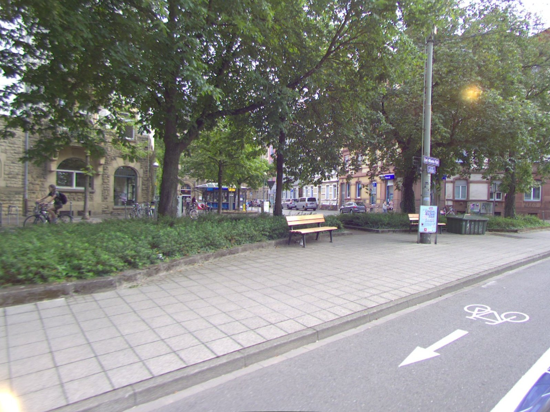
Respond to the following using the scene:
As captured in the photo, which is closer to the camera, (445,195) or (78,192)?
(78,192)

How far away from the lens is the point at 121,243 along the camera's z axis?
5.32 metres

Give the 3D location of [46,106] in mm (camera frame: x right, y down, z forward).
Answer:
(-6376, -2667, 9642)

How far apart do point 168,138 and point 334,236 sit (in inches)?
249

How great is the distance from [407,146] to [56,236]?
59.4ft

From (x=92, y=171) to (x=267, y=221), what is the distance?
1500cm

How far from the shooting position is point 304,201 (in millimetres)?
50043

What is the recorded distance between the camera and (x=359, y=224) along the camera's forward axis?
16.2m

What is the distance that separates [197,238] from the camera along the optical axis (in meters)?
7.61

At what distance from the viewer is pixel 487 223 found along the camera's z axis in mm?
17003

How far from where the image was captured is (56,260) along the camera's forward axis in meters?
4.75

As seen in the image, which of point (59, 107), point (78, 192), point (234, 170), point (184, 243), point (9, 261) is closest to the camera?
point (9, 261)

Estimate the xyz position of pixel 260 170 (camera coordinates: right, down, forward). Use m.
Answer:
(-1.16, -2.72, 27.10)

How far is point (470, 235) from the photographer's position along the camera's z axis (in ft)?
46.3

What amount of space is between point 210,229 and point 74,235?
9.04ft

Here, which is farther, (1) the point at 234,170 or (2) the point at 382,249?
(1) the point at 234,170

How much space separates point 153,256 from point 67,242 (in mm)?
1295

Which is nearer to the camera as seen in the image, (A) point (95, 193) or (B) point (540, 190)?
(A) point (95, 193)

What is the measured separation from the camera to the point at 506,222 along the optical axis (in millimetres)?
17067

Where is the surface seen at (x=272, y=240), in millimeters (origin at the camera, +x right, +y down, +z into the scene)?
(-63, 903, 9381)

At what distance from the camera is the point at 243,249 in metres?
8.22

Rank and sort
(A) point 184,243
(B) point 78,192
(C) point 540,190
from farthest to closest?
(C) point 540,190 → (B) point 78,192 → (A) point 184,243

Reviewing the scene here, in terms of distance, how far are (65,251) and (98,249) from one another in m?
0.43
